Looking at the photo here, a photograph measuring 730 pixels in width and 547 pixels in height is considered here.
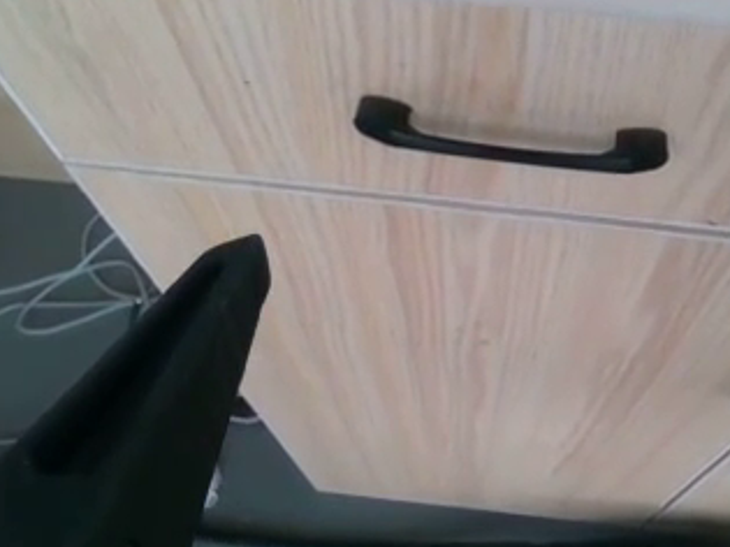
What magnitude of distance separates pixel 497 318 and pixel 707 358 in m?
0.142

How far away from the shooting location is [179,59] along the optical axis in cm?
32.1

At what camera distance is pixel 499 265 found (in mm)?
419

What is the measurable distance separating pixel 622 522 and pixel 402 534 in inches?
11.42

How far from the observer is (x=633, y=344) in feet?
1.555

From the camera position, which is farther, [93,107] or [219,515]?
[219,515]

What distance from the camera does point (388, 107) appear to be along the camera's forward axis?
1.032ft

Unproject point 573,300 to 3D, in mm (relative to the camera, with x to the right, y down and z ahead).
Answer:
(121, 16, 436)

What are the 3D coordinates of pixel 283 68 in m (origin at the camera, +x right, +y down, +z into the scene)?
(-0.030, -0.080, 0.314)

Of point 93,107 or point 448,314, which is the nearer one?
point 93,107

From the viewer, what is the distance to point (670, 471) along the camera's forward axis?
72.0cm

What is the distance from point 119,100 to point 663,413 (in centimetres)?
44.7

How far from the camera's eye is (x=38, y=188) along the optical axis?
1291 millimetres

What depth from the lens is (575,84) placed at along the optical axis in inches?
11.26

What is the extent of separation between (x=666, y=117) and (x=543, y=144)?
53 millimetres

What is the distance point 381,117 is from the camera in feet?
1.031

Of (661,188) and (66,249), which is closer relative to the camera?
(661,188)

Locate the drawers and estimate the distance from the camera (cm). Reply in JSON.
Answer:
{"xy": [506, 276], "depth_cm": 42.8}
